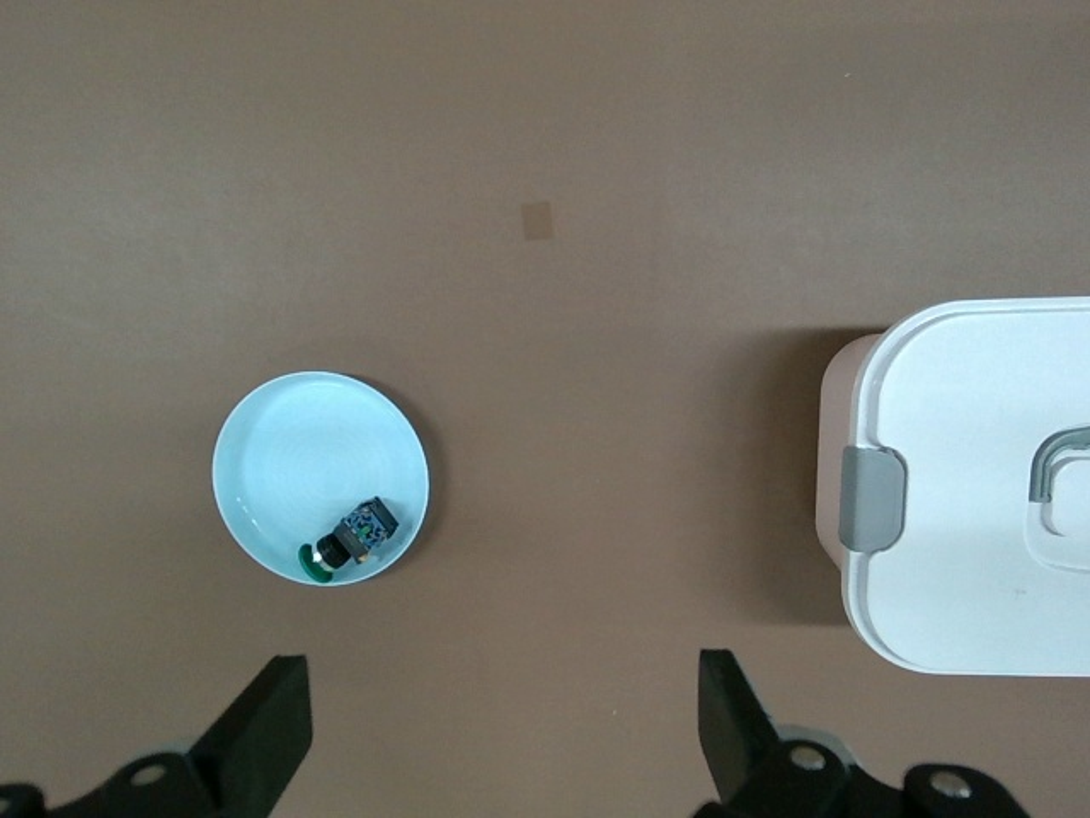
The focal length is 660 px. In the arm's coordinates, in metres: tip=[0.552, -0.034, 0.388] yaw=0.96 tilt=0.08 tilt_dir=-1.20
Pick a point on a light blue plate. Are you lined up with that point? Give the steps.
Light blue plate: at (312, 443)
Where the gripper would land: (559, 417)
Offset right in the image ≈ -0.212 m
Offset up in the image ≈ -0.019 m
Image right, in the arm's axes = (cos(yaw), sin(yaw)) = (cos(0.96), sin(0.96)) = (0.574, 0.819)
Image up, in the arm's axes = (-sin(yaw), cos(yaw)) = (-0.819, 0.574)
Move = offset right × image right + offset up × image up = -0.212 × (0.574, 0.819) + (-0.019) × (-0.819, 0.574) = (-0.106, -0.185) m
Goal = tip + move = (0.552, -0.034) + (-0.106, -0.185) = (0.446, -0.219) m
Length of the move = √((-0.106)² + (-0.185)²) = 0.213 m
Lined up (within 0.02 m)? 0.213 ≥ 0.02, so no
